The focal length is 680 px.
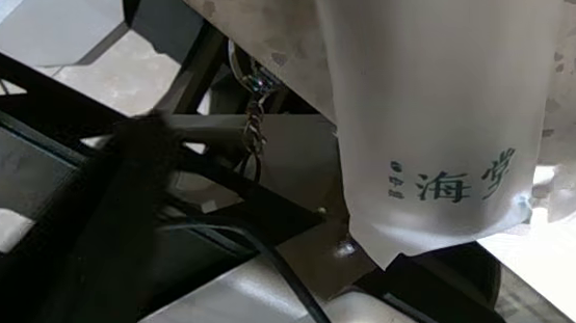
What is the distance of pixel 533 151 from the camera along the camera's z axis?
121mm

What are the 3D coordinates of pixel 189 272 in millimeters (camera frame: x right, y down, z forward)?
(-42, 48, 298)

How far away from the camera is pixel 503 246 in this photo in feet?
0.51

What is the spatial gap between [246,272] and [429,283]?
146 mm

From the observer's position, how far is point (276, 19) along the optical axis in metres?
0.11

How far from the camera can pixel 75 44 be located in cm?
92.0

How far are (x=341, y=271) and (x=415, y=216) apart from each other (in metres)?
0.22

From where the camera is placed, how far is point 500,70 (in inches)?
3.98

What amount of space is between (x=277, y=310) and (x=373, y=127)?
214 mm

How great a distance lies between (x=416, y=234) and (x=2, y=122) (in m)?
0.17

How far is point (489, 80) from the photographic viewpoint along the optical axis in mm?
102

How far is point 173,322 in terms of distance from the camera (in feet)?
1.05

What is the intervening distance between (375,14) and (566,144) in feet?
0.19

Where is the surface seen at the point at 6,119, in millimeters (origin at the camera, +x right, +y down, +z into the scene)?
(-96, -14, 244)

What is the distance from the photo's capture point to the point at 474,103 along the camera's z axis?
4.09 inches

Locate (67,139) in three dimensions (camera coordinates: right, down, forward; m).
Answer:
(-0.079, -0.008, 0.254)

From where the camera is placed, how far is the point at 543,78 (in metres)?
0.11
